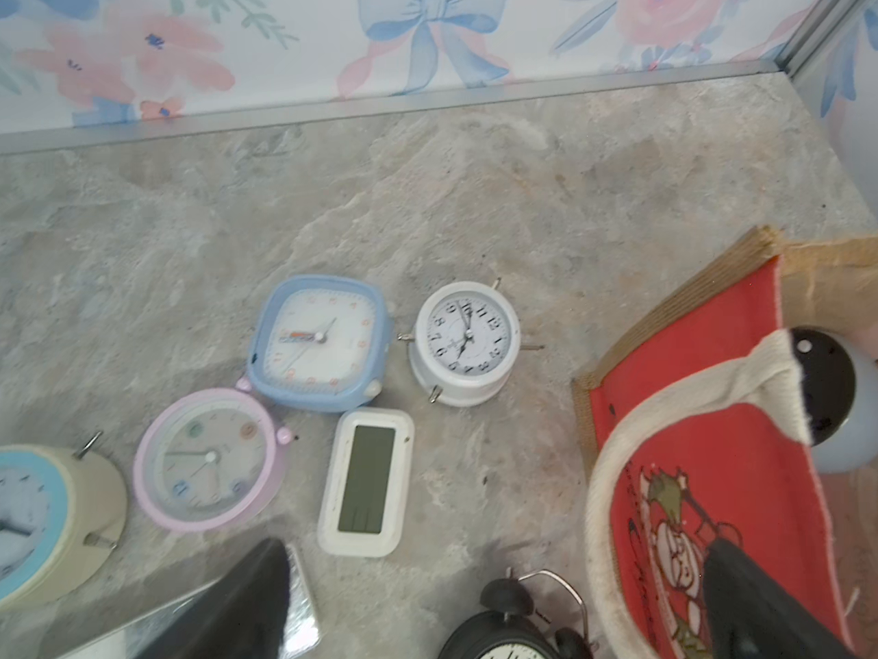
Q1. How far is the black twin-bell alarm clock at (509, 655) from my fingertips? [cm]
A1. Around 24.6 cm, I'd say.

